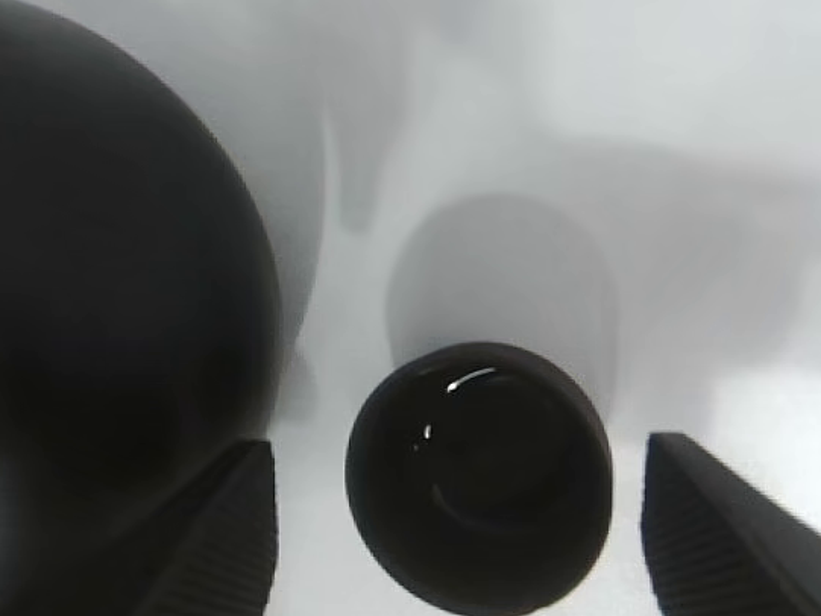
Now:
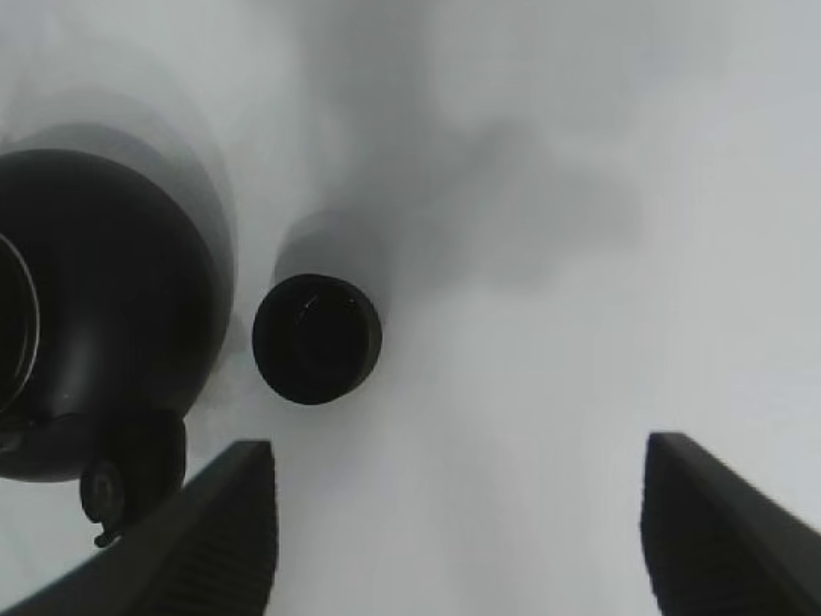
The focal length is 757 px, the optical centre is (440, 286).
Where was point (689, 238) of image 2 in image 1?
out of view
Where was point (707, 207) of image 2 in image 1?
out of view
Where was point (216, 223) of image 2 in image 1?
[286, 178]
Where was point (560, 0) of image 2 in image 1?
out of view
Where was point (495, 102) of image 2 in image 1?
out of view
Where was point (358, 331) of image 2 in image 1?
[557, 460]
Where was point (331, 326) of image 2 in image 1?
[499, 436]
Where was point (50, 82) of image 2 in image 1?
out of view
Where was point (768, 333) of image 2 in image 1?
out of view
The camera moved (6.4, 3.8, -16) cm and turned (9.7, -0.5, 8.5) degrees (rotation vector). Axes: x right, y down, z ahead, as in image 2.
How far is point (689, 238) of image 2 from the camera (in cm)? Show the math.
Same point in image 1: out of view, so can't triangulate
Depth by eye ~ 27.8 cm
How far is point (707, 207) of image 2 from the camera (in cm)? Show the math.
Same point in image 1: out of view, so can't triangulate
Depth by eye ~ 27.6 cm
